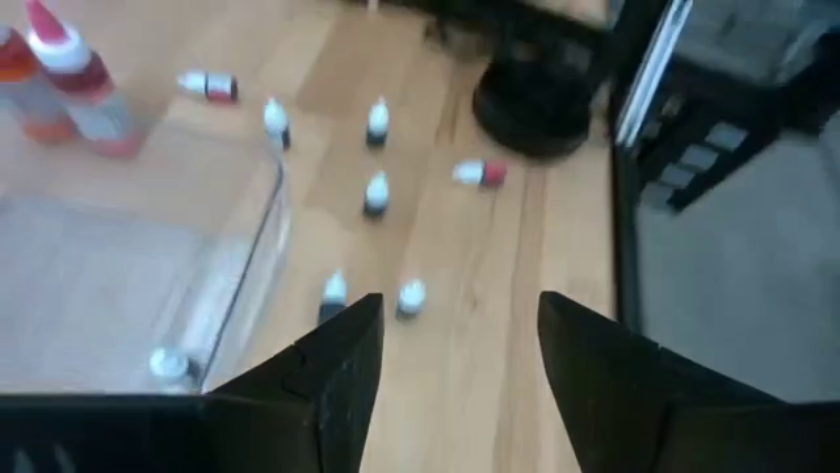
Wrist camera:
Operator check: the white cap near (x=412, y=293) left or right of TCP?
left
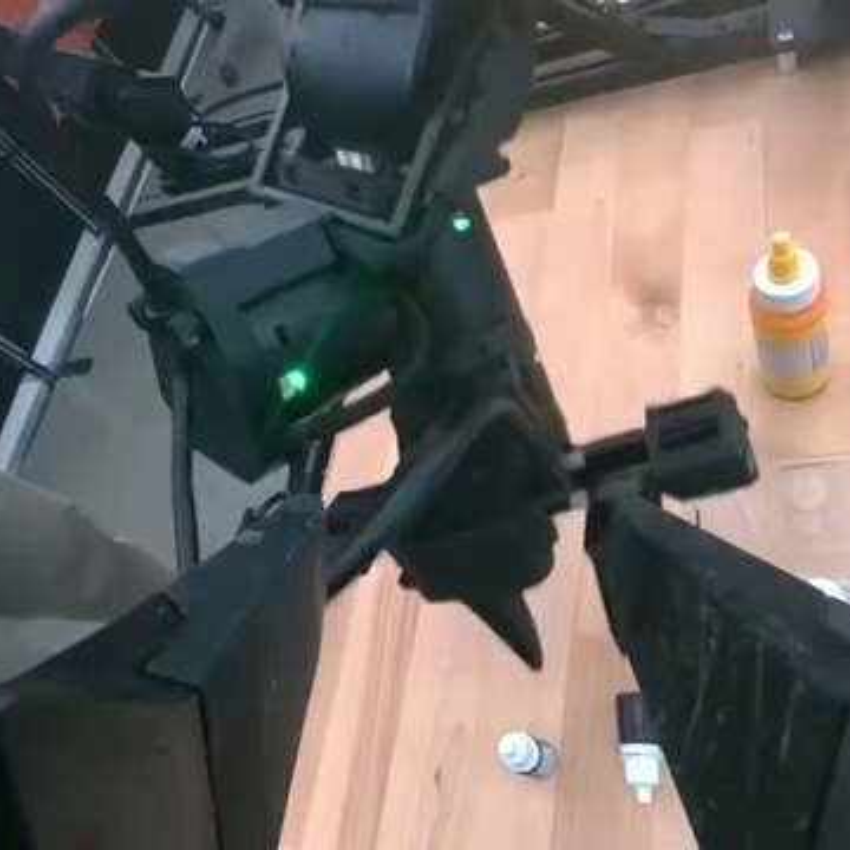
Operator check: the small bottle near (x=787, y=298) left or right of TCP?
right
